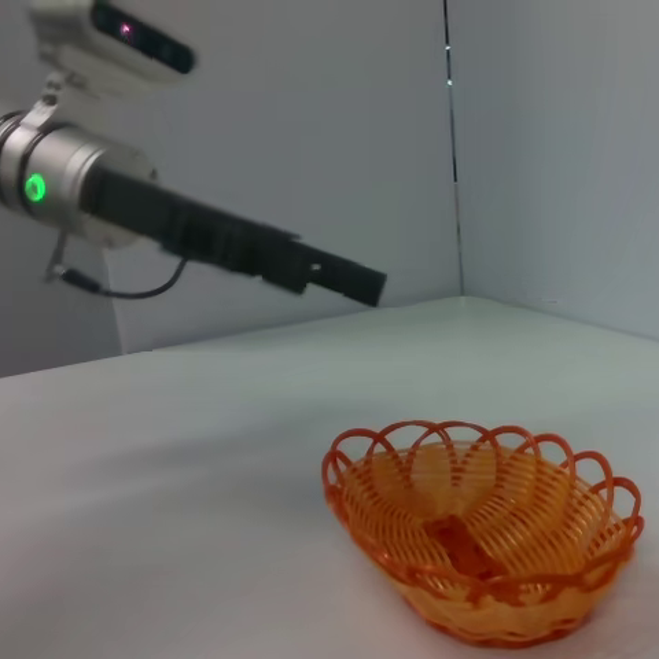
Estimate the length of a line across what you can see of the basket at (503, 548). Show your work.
Actual size ≈ 11.9 cm
Opposite edges: (341, 523), (632, 546)
Size in the image = √((632 - 341)² + (546 - 523)²) = 292 px
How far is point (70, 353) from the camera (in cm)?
92.4
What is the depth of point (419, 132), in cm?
97.0
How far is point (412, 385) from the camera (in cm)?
66.8
